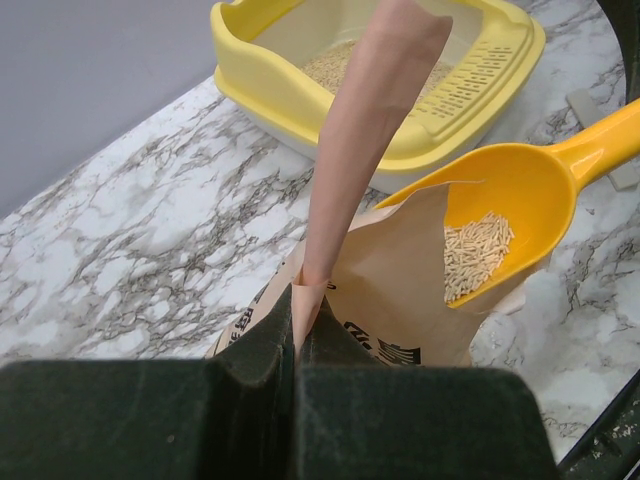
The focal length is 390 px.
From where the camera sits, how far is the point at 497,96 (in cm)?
38.4

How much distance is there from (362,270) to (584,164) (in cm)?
11.9

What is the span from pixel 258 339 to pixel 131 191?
55.2 centimetres

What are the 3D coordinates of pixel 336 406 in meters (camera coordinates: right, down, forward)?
(0.001, 0.013, 0.032)

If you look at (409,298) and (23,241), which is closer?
(409,298)

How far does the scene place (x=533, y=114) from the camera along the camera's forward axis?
471 millimetres

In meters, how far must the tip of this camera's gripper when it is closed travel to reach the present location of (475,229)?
0.110

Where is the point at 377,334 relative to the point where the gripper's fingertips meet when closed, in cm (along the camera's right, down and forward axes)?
(2.8, 1.7, 0.6)

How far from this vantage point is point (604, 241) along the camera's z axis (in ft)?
1.211

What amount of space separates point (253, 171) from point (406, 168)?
23.9 cm

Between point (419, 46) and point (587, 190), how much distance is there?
0.415 meters

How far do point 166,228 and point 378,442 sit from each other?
52.5cm

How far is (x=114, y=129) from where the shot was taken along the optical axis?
2.123 ft

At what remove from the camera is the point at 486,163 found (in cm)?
19.0

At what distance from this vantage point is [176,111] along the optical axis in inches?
25.54

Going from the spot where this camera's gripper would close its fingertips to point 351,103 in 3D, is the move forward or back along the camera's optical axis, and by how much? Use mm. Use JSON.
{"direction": "back", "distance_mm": 70}

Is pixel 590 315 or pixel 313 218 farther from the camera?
pixel 590 315

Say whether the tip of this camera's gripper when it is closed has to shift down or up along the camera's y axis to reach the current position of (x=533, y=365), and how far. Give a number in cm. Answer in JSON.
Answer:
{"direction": "down", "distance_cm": 8.3}

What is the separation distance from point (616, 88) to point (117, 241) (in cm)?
65.2

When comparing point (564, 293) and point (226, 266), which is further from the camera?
point (226, 266)

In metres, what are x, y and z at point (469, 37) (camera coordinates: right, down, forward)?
(0.189, -0.267, 0.499)

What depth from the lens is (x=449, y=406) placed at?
0.032 meters

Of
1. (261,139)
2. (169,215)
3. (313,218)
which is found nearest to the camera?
(313,218)

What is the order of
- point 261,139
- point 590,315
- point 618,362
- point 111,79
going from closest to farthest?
1. point 618,362
2. point 590,315
3. point 261,139
4. point 111,79

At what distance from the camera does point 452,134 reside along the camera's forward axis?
369 mm

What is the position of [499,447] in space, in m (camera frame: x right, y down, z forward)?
(0.014, 0.015, 0.030)

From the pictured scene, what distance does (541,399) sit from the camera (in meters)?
0.314
